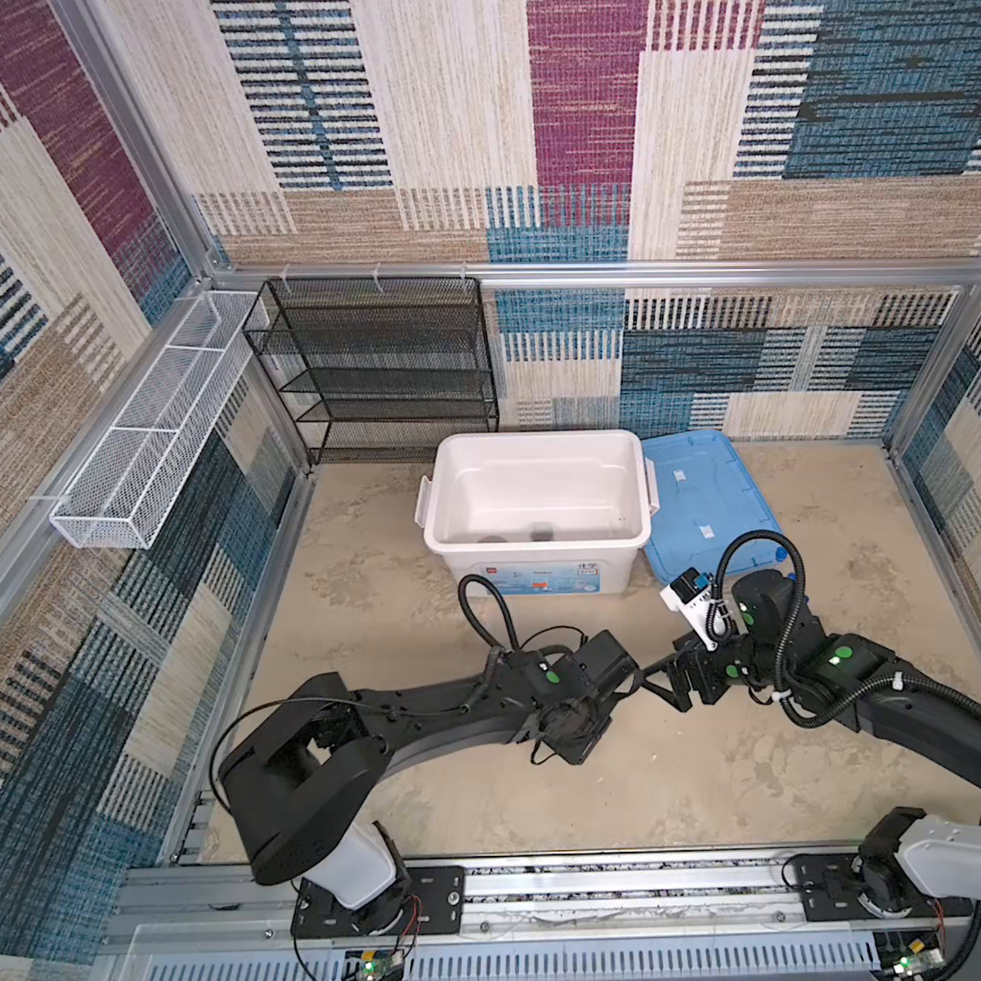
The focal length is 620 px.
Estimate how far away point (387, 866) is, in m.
0.620
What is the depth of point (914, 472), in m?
1.236
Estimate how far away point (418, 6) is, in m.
0.715
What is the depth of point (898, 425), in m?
1.240
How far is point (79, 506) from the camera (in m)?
0.664
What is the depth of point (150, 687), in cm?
81.3
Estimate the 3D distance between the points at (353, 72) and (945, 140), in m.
0.789
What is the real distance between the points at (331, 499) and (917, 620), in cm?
104.7
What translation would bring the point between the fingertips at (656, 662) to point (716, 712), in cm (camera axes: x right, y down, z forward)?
5.7, 3.5, -9.1
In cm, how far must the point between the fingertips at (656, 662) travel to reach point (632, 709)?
15.1
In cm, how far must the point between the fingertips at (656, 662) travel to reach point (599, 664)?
15.9
